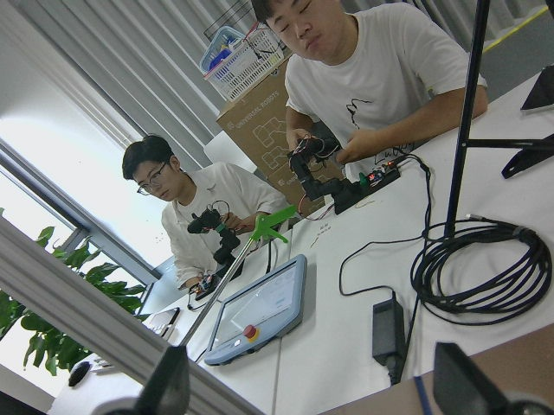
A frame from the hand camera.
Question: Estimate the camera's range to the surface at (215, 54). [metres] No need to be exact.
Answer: roughly 2.53 m

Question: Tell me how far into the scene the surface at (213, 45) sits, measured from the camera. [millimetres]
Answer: roughly 2526 mm

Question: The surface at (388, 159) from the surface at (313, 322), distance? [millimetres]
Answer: roughly 559 mm

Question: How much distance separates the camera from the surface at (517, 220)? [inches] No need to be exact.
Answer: roughly 26 in

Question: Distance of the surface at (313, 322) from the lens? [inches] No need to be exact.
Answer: roughly 33 in

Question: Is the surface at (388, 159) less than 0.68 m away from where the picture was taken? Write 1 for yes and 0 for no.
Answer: 0

